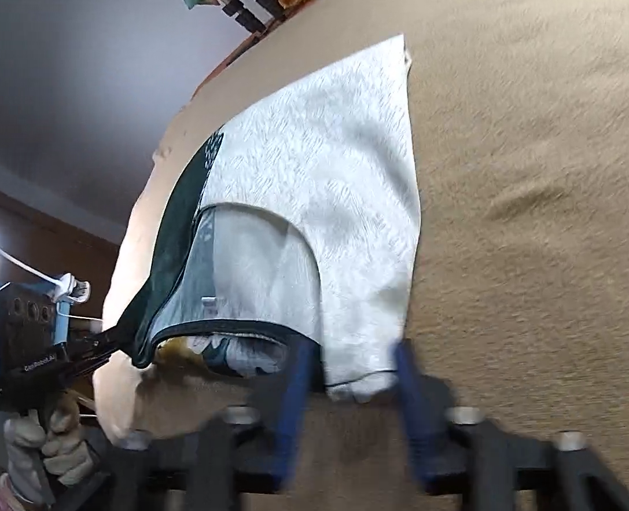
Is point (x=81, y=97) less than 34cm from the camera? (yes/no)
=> no
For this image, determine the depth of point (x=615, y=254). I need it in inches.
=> Around 3.8in.
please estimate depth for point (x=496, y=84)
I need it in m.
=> About 0.154m.
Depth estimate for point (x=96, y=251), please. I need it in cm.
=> 141.0cm or so.
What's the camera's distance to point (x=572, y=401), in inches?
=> Estimated at 3.6in.
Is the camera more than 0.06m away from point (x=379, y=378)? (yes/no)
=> yes
